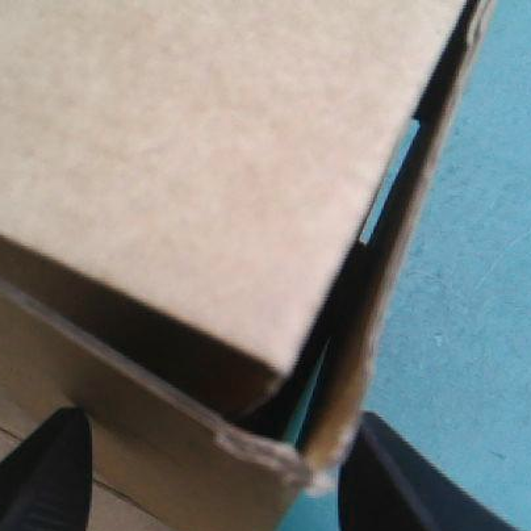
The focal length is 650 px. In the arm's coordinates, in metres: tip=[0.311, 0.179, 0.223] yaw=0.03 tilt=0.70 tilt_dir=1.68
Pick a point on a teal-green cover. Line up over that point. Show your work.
Teal-green cover: at (526, 263)
Spot straight below the gripper: (233, 483)
Gap right in the image ≈ 0.120 m
Gap up in the image ≈ 0.087 m
Image right, in the arm's axes = (cos(yaw), sin(yaw)) = (cos(0.03), sin(0.03)) = (1.000, 0.030)
Image up, in the arm's axes = (-sin(yaw), cos(yaw)) = (-0.030, 1.000)
Move = gap right · image right + gap up · image up = 0.120 · (1.000, 0.030) + 0.087 · (-0.030, 1.000) = (0.117, 0.091) m
Goal = tip + move = (0.311, 0.179) + (0.117, 0.091) = (0.428, 0.270) m
Distance to move = √(0.117² + 0.091²) = 0.148 m
Lined up already (within 0.02 m)? 0.148 ≥ 0.02, so no
